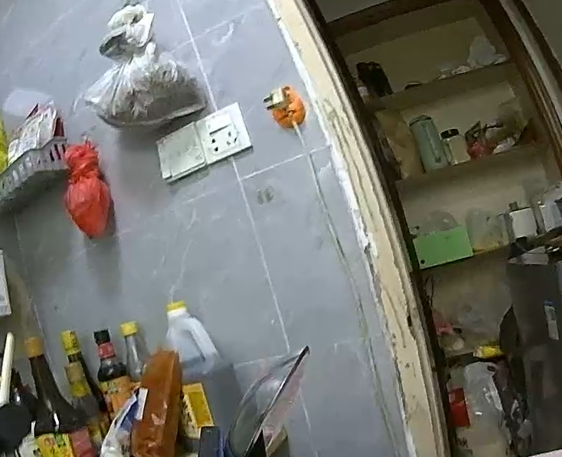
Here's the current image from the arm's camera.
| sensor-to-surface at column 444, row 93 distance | 190.9 centimetres. |
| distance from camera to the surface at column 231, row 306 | 73.2 centimetres. |
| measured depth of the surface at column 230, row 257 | 73.7 centimetres. |
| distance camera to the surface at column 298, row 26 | 72.1 centimetres. |
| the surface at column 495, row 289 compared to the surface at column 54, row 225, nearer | The surface at column 54, row 225. |
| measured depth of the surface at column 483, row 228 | 178.1 centimetres. |
